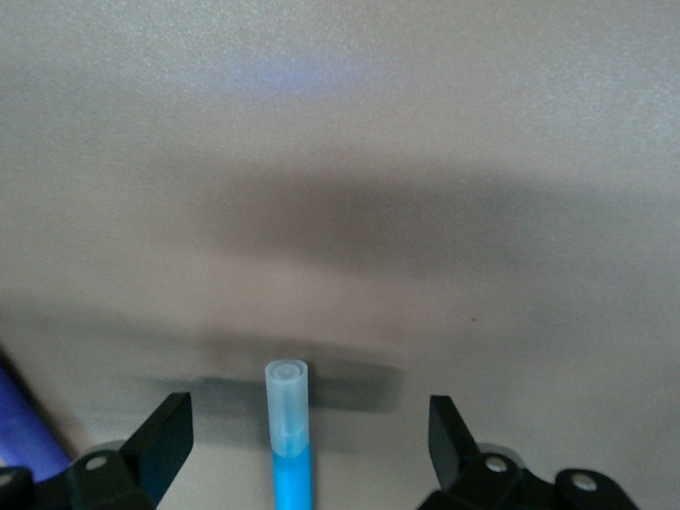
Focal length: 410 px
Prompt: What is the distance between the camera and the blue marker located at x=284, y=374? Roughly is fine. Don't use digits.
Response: One hundred fifty-three millimetres

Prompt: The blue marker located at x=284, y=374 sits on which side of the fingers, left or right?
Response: Left

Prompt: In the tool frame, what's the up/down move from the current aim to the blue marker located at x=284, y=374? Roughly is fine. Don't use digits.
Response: Up by seventeen millimetres

